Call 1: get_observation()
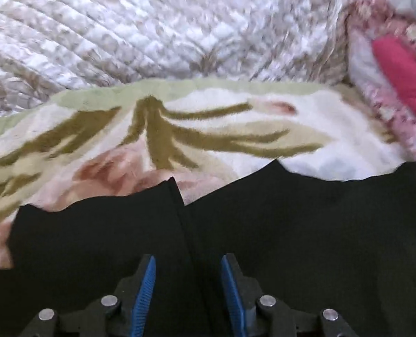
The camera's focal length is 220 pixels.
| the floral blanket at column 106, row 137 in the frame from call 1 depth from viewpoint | 23.6 cm |
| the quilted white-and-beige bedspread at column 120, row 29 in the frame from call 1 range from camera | 29.0 cm |
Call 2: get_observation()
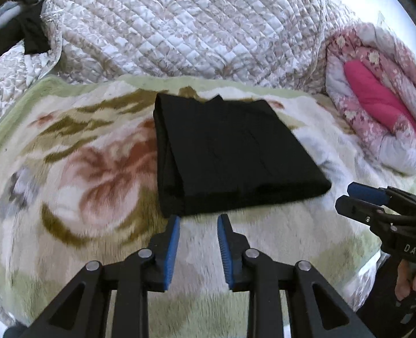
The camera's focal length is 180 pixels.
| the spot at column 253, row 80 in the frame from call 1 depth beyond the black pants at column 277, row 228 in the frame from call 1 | 26.4 cm |
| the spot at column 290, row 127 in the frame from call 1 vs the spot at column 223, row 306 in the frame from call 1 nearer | The spot at column 223, row 306 in the frame from call 1 |
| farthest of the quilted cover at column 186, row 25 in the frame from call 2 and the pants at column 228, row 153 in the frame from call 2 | The quilted cover |
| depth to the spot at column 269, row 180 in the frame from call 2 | 16.5 cm |
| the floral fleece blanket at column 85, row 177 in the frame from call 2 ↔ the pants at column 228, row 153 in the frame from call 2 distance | 18.0 cm |
